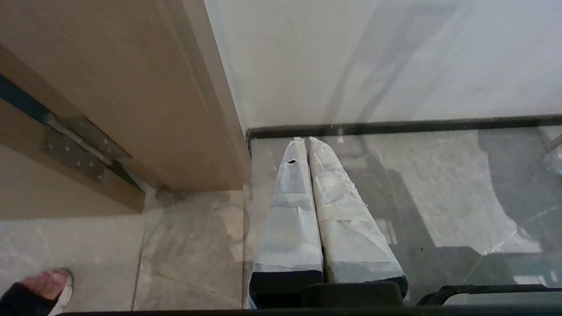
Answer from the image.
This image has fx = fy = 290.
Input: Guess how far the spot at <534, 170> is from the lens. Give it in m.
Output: 0.741
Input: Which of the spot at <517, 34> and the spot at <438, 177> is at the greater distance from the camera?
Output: spot at <438, 177>
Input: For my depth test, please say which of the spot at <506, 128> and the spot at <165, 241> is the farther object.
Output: spot at <506, 128>
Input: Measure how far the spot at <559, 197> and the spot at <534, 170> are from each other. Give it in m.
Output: 0.080
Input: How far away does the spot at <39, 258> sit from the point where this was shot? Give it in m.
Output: 0.687
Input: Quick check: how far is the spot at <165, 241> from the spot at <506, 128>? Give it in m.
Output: 0.966
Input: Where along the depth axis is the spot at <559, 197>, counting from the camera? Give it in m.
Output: 0.709
